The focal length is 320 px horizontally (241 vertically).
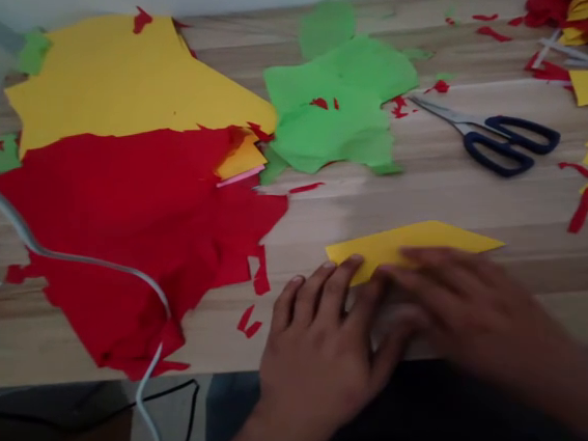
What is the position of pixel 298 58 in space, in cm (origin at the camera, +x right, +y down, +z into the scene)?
(0.7, -27.5, 39.4)

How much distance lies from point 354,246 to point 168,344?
192 mm

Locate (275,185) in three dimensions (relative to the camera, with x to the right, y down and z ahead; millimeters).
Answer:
(-18, -49, 339)

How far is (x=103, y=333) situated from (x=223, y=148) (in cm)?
24.3

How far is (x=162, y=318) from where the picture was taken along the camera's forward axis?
0.31 metres

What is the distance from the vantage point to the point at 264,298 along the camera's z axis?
0.999 ft

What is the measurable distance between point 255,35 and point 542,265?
49.9 centimetres

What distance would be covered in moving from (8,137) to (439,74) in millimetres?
533

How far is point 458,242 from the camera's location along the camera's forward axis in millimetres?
278

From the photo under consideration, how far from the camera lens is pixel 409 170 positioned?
0.31 meters

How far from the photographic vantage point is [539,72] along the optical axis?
0.32 m

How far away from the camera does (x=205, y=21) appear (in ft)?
1.50

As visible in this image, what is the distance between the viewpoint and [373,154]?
0.33 m

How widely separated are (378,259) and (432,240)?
0.06 m

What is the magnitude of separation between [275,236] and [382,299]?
123 mm

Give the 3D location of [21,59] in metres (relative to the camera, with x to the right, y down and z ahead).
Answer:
(-0.379, -0.306, 0.500)

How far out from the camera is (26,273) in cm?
37.5

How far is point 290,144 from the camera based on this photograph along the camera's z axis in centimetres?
33.7
